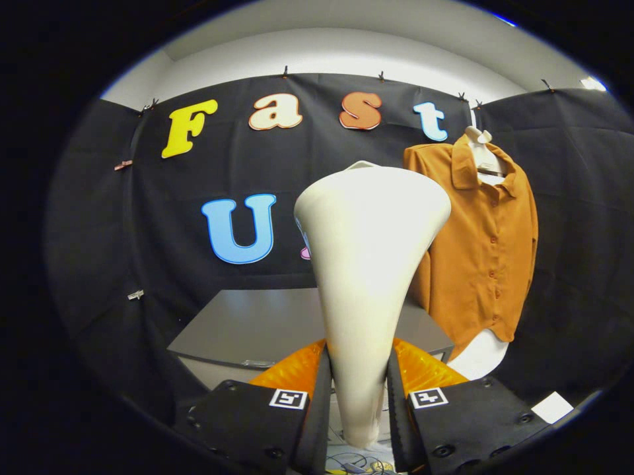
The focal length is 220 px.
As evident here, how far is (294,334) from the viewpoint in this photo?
372 mm

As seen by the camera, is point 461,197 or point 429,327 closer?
point 429,327

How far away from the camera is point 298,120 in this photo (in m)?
0.822

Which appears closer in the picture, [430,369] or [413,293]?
[430,369]

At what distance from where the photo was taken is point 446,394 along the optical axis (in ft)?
0.162

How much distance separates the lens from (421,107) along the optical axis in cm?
86.9

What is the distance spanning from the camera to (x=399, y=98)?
0.849 m

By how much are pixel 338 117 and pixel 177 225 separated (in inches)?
35.47

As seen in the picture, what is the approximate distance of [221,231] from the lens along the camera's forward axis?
86.8 cm

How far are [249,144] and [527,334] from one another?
1614 mm

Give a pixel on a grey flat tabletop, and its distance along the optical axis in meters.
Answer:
(243, 326), 0.405 meters

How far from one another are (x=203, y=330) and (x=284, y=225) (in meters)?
0.598

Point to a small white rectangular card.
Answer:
[552, 407]

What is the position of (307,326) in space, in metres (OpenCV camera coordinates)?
(-0.026, 0.200, 0.396)

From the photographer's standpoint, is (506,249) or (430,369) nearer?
(430,369)

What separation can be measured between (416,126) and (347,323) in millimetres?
1160

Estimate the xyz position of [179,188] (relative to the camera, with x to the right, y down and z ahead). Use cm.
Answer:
(-63.4, -25.3, 80.8)

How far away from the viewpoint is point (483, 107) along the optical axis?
33.42 inches

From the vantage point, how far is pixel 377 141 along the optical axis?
88.2 centimetres
